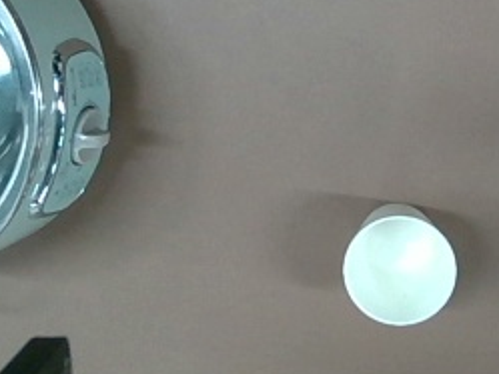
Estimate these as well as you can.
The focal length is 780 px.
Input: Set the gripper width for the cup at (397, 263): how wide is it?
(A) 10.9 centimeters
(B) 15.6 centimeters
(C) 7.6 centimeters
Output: (C) 7.6 centimeters
